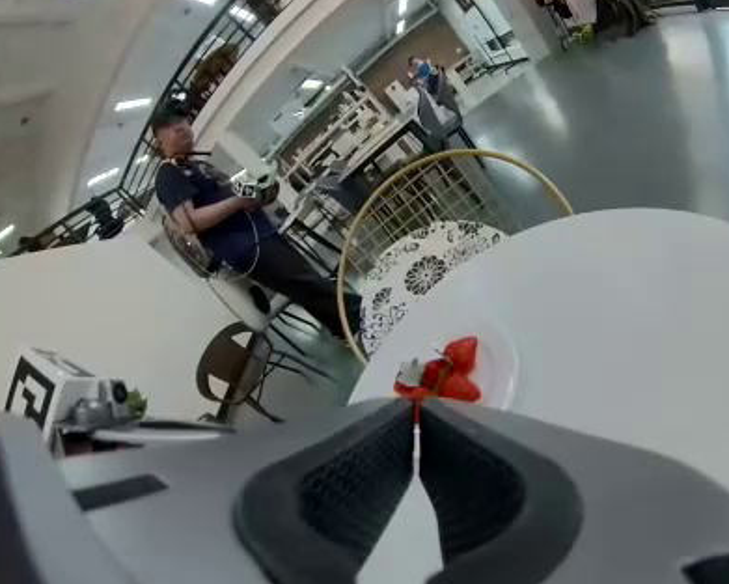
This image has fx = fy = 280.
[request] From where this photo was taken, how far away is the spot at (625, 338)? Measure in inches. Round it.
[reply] 6 inches
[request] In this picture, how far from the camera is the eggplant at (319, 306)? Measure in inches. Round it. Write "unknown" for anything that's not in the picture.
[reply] unknown
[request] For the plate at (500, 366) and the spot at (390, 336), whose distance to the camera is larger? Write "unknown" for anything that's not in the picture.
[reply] The spot at (390, 336)
